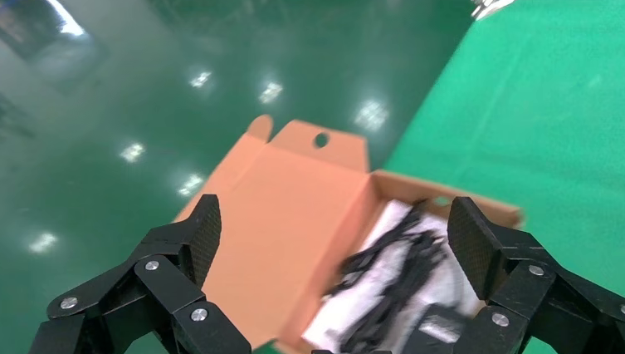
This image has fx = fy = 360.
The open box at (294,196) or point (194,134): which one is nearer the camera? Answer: The open box at (294,196).
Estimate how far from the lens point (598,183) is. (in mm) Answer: 397 mm.
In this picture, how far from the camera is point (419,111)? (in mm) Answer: 545 mm.
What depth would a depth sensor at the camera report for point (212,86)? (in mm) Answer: 787 mm.
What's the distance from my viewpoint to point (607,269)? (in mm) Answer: 345 mm.
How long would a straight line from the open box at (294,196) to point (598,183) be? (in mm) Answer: 369 mm.
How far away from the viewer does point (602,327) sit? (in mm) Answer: 91 mm.
